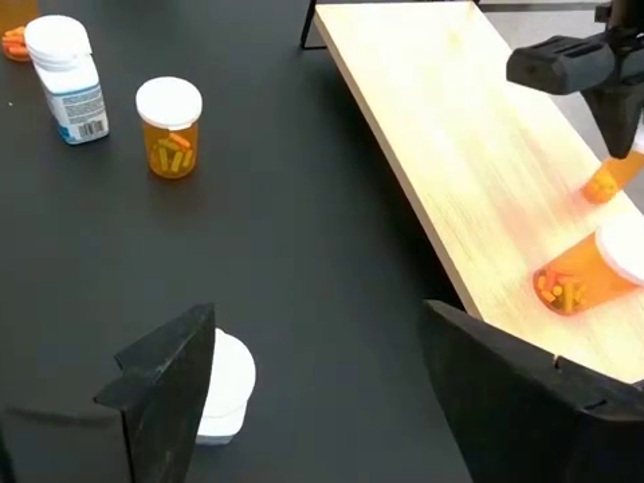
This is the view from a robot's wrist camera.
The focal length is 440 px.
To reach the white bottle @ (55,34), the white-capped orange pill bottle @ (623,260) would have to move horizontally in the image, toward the left.
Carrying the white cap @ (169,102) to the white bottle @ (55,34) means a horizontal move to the left in the frame.
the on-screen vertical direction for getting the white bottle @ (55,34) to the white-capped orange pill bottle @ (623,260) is down
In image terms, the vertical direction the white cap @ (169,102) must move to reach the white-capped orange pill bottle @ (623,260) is down.
